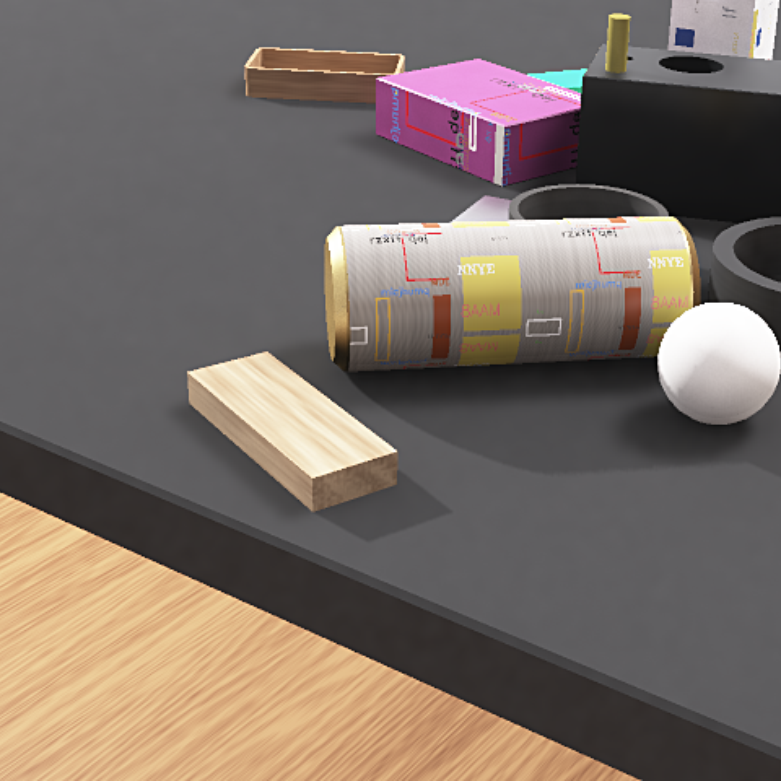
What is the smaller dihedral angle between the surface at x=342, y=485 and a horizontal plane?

roughly 90°

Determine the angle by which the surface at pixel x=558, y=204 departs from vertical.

roughly 2°

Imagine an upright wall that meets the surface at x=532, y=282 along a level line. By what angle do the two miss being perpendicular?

roughly 59°

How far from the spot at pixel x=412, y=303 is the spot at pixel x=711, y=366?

roughly 0.107 metres

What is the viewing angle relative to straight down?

roughly 63°

